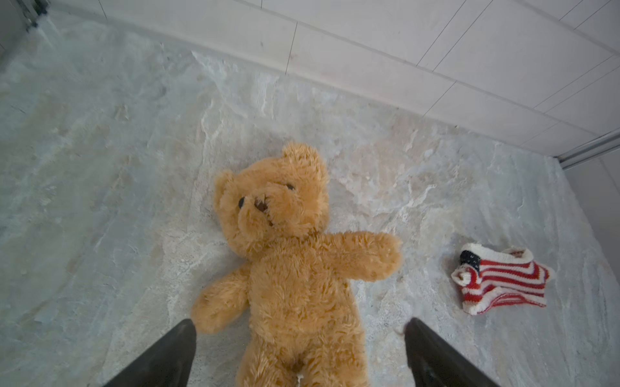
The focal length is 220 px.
(1) How far in front of the end effector tip, along its axis, is the teddy bear? Use a full sentence.
Solution: The approach depth from the fingertips to the teddy bear is about 82 mm.
(2) To center the gripper on the knit, go left or right? Use a full sentence.
Solution: The lateral correction needed for the knit is to the right.
(3) how far forward must the claw go to be level with the knit
Use a full sentence.
Solution: The fingertips would draw level with the knit after a forward move of 200 mm.
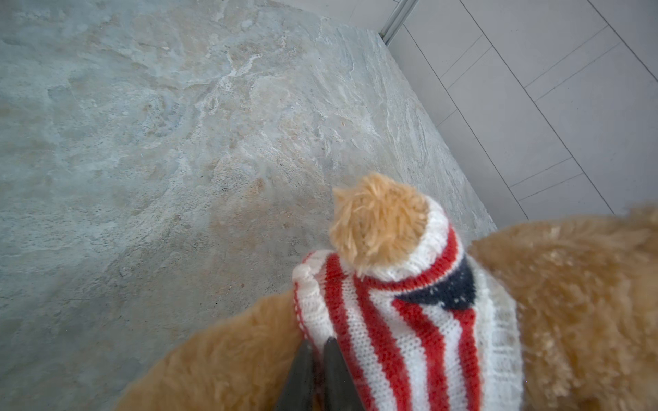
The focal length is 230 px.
(4) To center the gripper on the teddy bear, go left or right? Use a full sentence.
Solution: The lateral correction needed for the teddy bear is to the right.
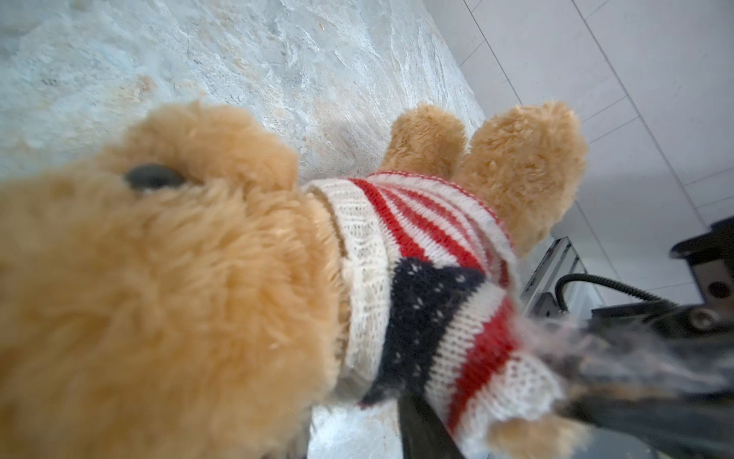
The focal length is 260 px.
(5) To center the gripper on the leg at x=523, y=165, go left or right? Use a full sentence.
Solution: The lateral correction needed for the leg at x=523, y=165 is to the right.
